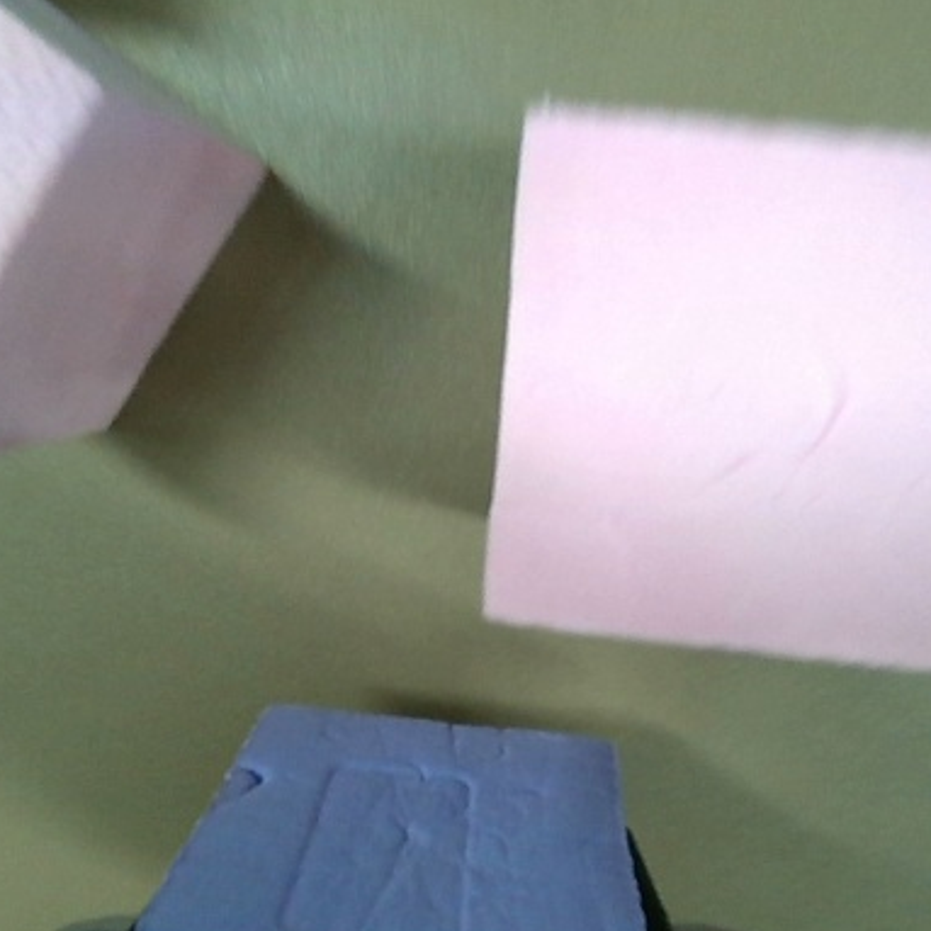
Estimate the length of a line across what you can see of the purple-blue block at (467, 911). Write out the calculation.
Real span ≈ 6.0 cm
Endpoints: (147, 911), (640, 911)
Span in pixels = 640 − 147 = 493 px
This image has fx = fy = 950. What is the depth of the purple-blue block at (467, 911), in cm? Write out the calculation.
Depth = focal length × real span / span in pixels = 950 × 6.0 / 493 = 11.6 cm
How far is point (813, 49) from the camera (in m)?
0.158
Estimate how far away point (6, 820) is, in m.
0.205
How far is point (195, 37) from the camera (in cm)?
16.6
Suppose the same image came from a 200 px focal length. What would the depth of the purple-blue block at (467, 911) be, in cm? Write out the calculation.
Depth = focal length × real span / span in pixels = 200 × 6.0 / 493 = 2.4 cm
